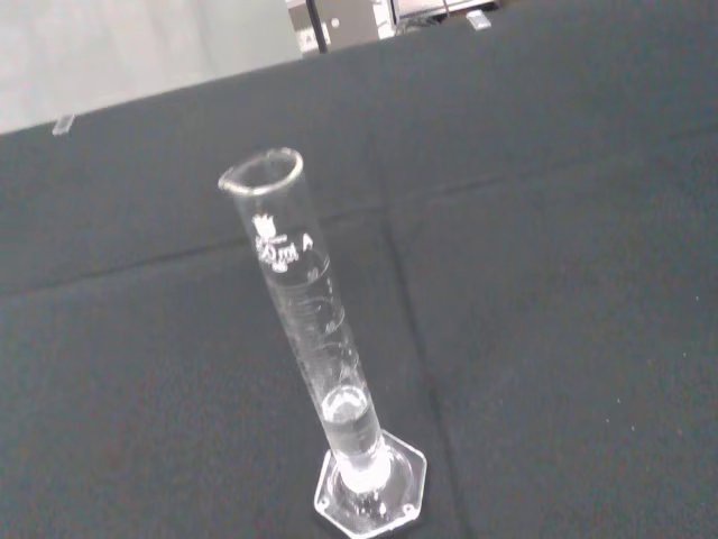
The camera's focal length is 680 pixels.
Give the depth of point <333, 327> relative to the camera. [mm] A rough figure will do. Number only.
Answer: 284
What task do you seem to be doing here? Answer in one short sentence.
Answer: Measuring a liquid in a graduated cylinder.
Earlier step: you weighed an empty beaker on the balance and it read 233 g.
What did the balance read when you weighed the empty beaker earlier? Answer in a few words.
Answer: 233 g
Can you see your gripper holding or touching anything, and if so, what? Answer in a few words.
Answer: No, nothing visible
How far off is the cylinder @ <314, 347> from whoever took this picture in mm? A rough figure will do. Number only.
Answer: 290
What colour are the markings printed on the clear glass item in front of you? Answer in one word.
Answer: White
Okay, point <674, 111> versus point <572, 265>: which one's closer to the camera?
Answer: point <572, 265>
